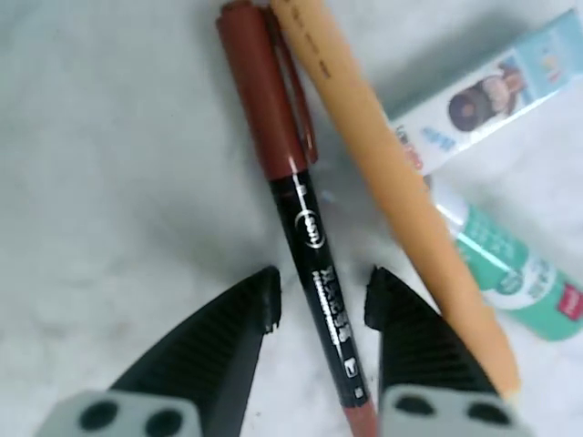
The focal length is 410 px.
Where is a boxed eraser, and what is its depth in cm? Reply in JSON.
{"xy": [516, 79], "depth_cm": 9.5}
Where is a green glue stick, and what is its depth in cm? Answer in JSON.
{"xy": [519, 282], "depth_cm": 11.4}
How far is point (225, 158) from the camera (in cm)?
12.4
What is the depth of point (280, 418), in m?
0.151
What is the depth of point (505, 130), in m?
0.127
